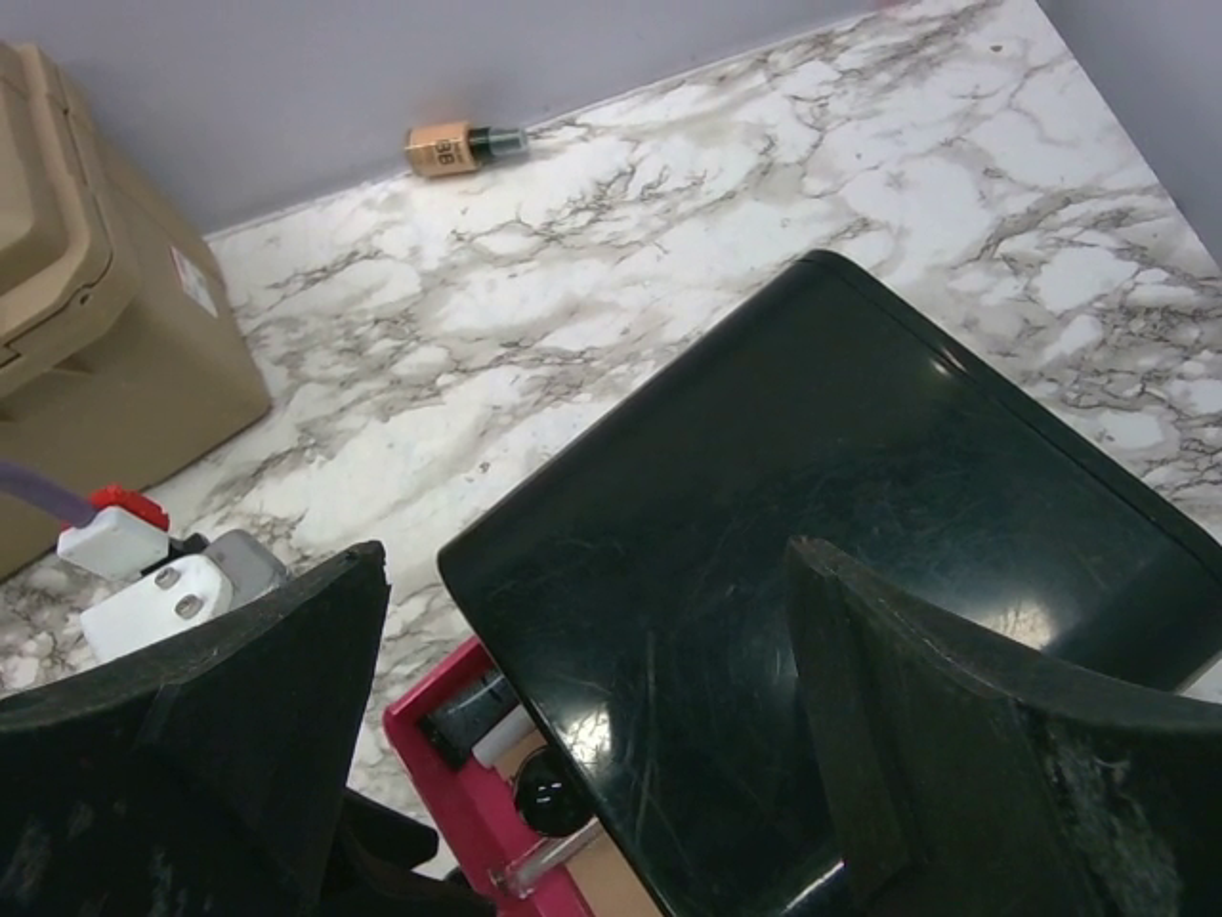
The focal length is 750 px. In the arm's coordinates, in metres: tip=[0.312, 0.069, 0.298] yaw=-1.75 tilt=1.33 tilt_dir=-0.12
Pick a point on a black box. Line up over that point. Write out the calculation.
Black box: pixel (841, 497)
Where the gripper would land: (676, 659)
Offset right in the picture: about 0.056 m
Offset up in the picture: about 0.049 m
Picture right, in the arm's axes = (cos(yaw), sin(yaw)) = (cos(-1.75), sin(-1.75)) = (-0.178, -0.984)
Picture up, in the arm's axes = (-sin(yaw), cos(yaw)) = (0.984, -0.178)
Move = offset right * picture right + offset up * picture up = 0.056 * (-0.178, -0.984) + 0.049 * (0.984, -0.178) = (0.038, -0.064) m
Goal = tip + move = (0.312, 0.069) + (0.038, -0.064) = (0.350, 0.005) m
Length of the move = sqrt(0.038^2 + (-0.064)^2) = 0.074 m
Lined up already (within 0.02 m)? 0.074 >= 0.02, so no
